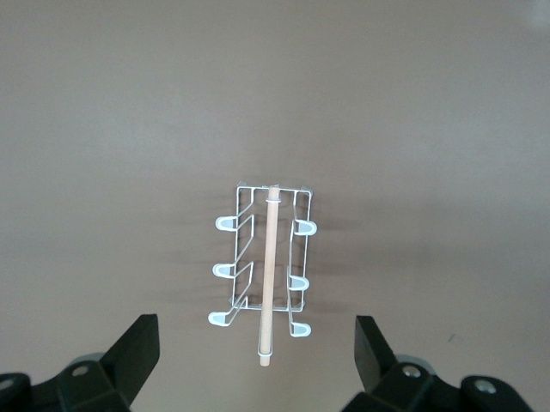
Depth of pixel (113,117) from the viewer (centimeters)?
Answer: 58.9 cm.
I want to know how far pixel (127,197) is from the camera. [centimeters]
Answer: 60.9 cm.
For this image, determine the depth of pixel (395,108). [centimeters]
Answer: 58.6 cm.
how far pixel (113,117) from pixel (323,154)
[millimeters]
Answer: 381 mm.
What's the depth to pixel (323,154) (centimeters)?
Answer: 59.7 cm.
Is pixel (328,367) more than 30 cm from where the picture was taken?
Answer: Yes.
